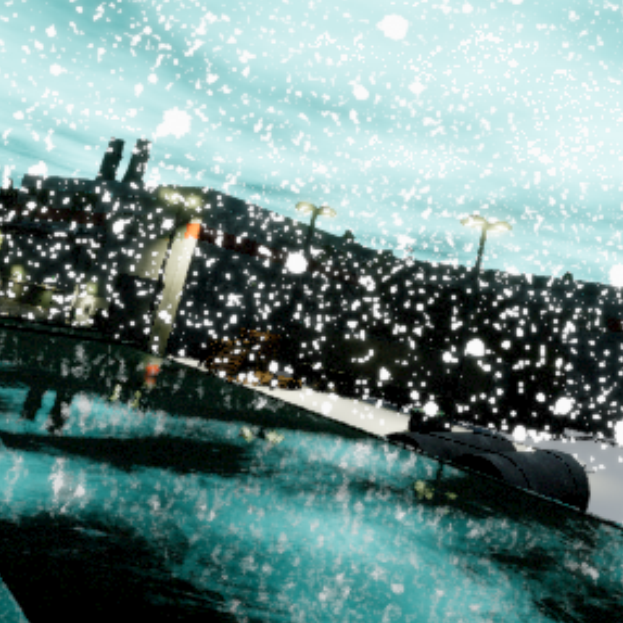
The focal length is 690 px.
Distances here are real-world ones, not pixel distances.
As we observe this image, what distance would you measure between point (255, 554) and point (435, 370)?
41373 mm

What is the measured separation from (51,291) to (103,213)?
23.5 ft

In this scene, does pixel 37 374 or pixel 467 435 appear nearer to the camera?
pixel 37 374

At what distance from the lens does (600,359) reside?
5051 cm

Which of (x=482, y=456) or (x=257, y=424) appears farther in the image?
(x=482, y=456)

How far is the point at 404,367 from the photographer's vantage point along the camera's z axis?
43.5 meters

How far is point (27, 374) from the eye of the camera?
3367mm

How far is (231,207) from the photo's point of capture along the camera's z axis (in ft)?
160

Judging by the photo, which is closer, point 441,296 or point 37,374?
point 37,374

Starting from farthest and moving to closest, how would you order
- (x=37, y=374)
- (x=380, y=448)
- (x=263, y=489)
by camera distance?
(x=37, y=374)
(x=380, y=448)
(x=263, y=489)

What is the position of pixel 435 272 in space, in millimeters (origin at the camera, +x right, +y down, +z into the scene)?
(11020, -3509, 60611)

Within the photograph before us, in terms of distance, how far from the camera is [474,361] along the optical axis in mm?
40475

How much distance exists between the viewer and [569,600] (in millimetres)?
1530

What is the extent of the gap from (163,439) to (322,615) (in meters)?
1.30

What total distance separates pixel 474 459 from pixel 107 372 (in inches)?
164

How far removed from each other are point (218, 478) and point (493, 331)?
1849 inches

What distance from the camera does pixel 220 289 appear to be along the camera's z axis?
163 ft

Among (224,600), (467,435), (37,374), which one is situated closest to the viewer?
(224,600)

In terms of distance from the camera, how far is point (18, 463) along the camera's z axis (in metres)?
1.89

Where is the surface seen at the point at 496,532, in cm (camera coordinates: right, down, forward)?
(52, 59, 199)

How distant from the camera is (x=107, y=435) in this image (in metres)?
2.39

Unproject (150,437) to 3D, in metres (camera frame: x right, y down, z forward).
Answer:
(-0.48, 0.37, 2.47)

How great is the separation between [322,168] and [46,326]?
23.1ft
